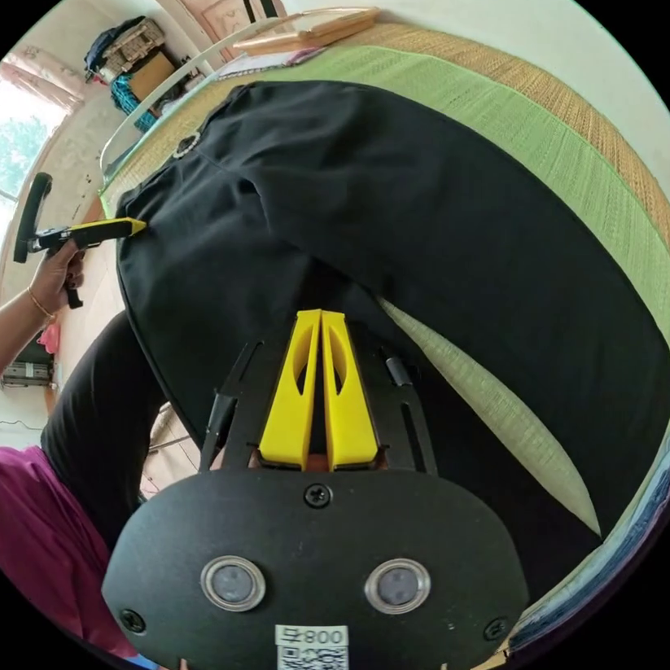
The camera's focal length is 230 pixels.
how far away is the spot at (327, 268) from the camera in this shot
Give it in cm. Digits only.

23.8

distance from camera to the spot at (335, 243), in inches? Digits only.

9.1

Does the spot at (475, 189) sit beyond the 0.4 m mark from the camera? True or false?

false

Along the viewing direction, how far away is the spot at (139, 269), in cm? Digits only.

28.4

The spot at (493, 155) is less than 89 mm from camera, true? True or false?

false

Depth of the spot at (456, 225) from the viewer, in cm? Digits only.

21.3

